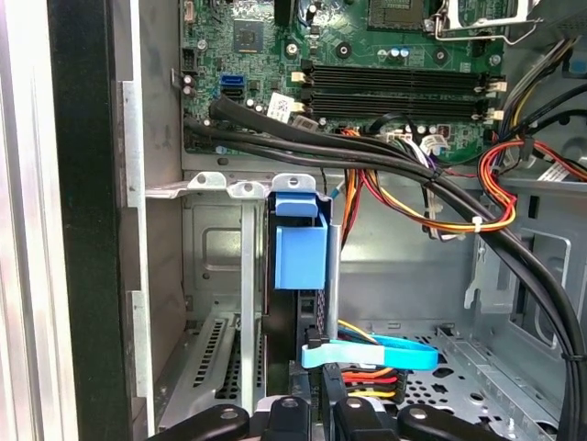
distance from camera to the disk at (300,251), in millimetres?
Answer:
149 mm
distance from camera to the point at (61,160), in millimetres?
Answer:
122 mm
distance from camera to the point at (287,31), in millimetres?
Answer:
267 mm
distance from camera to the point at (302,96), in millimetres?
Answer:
265 mm
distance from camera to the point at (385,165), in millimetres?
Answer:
223 mm
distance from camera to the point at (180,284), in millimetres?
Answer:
282 mm
